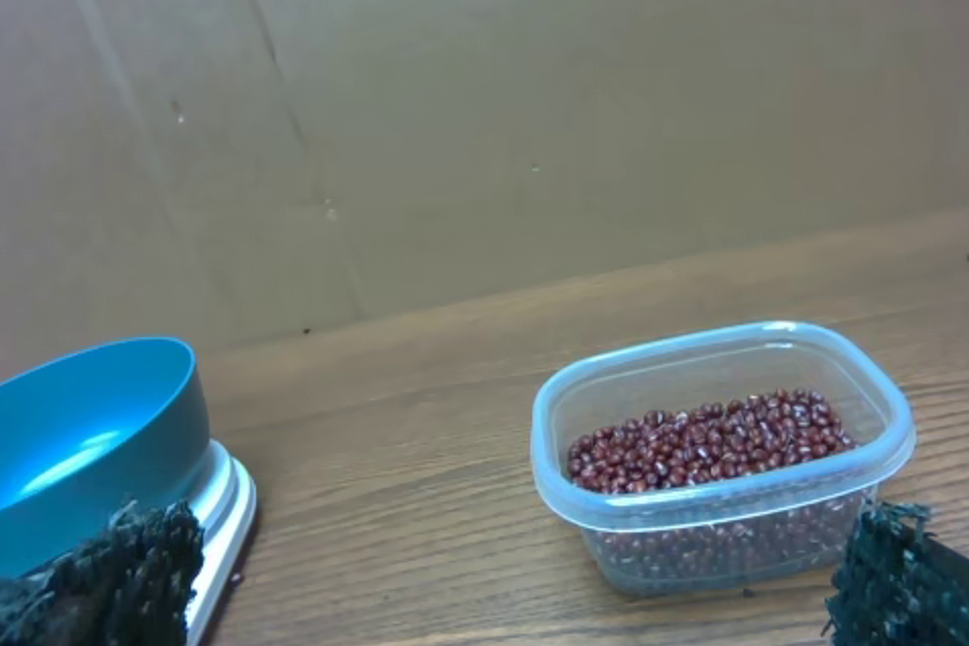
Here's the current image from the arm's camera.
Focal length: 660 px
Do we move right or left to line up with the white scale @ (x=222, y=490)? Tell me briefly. Left, no doubt.
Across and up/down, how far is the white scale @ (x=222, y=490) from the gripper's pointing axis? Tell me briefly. You'd move 0.176 m to the left and 0.184 m down.
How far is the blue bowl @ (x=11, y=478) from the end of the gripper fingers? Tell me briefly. approx 0.437 m
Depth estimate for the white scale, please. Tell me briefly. That's 0.376 m.
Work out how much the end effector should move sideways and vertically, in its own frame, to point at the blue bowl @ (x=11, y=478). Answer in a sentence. The gripper should go 0.312 m to the left and 0.189 m down.
